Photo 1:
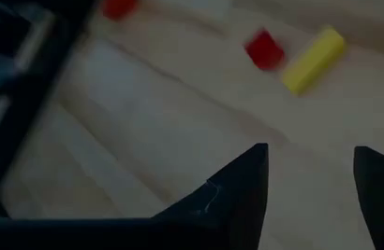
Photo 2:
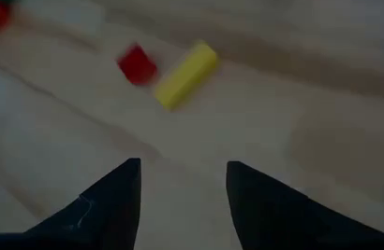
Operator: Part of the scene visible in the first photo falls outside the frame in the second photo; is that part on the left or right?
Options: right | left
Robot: left
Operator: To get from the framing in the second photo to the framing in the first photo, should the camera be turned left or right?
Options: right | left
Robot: left
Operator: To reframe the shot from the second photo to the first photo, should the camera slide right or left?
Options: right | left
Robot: left
